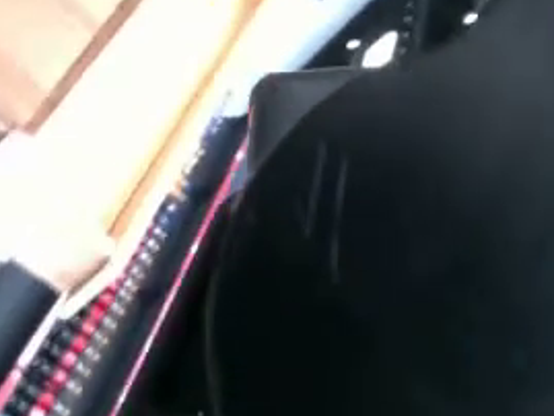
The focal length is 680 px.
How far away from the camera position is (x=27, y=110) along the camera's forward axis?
0.77m

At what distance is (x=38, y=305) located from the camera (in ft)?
3.07

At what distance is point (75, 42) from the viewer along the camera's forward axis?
0.71 meters

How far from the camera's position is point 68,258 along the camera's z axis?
35.65 inches

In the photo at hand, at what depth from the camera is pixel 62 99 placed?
754 millimetres

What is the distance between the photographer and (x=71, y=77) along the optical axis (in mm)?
737

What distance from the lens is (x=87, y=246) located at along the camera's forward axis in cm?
88.7
